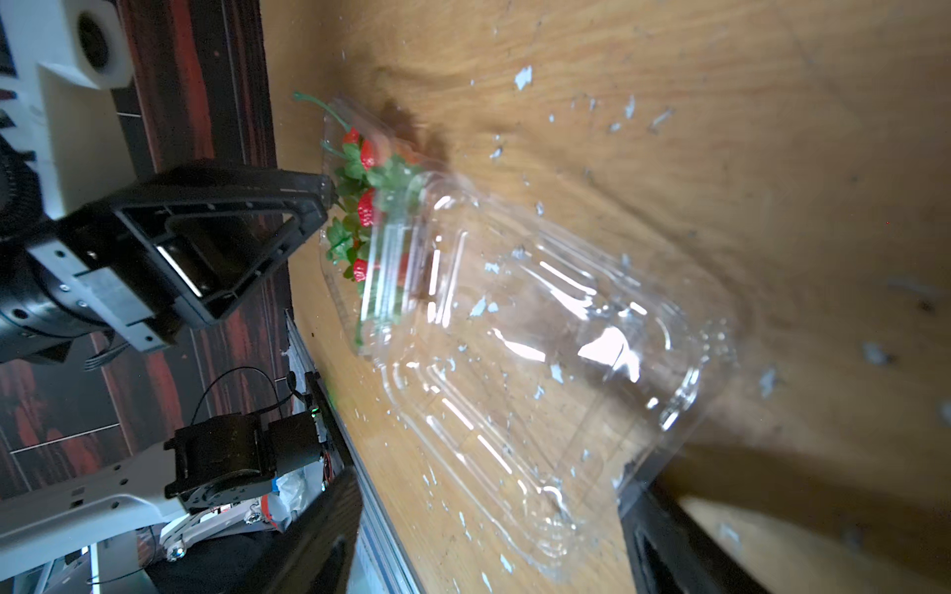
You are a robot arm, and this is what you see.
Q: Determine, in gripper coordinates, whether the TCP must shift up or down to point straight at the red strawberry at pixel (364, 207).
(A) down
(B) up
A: B
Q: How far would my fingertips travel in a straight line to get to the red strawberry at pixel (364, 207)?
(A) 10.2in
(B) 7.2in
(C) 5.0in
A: C
